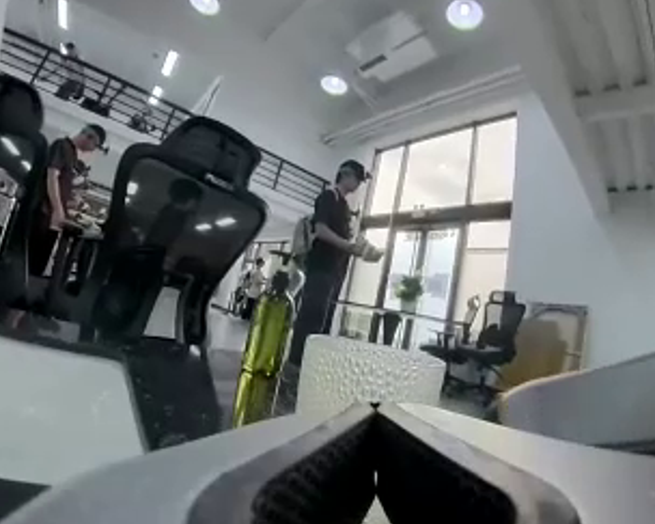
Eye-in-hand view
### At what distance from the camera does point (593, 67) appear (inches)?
66.6 in.

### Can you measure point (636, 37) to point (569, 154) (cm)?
116.6 cm.

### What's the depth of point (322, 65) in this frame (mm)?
5133 mm.

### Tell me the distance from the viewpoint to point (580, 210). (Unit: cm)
332.2 cm.

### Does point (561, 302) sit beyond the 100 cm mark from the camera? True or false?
True.

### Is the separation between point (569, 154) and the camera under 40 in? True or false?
False.

